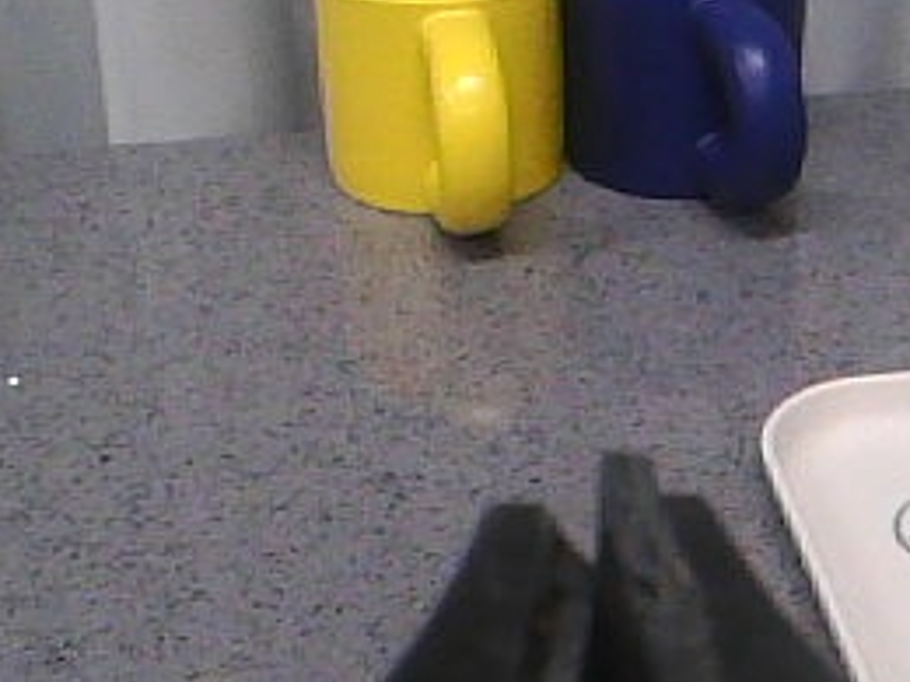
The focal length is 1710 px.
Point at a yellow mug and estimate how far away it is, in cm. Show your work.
Position in the image: (439, 19)
Endpoints: (319, 84), (560, 76)
Size in the image = √((560 - 319)² + (84 - 76)²) = 241 px
True size ≈ 8.6 cm
Distance from the camera = focal length · true size / size in the image = 1710 · 8.6 / 241 = 61.0 cm
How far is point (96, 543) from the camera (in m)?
0.43
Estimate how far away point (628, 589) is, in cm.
10.5
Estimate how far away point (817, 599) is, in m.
0.41
